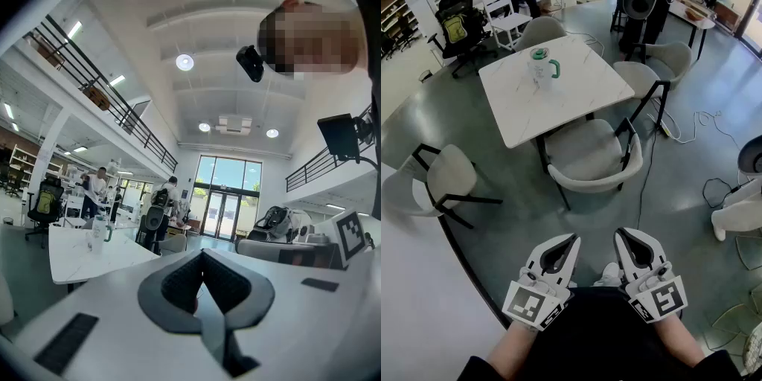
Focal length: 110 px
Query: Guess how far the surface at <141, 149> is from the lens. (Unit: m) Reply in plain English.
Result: Somewhere near 3.55 m.
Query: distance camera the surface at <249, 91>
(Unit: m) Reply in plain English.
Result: I'd say 2.94 m.
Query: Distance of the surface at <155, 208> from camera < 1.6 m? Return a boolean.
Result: False
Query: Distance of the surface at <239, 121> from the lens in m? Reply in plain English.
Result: It's 4.18 m away.
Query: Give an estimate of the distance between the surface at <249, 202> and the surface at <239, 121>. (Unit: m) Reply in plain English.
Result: Approximately 3.82 m.
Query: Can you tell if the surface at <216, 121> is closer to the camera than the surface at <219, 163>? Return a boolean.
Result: True
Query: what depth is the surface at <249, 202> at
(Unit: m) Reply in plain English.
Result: Maybe 4.97 m.
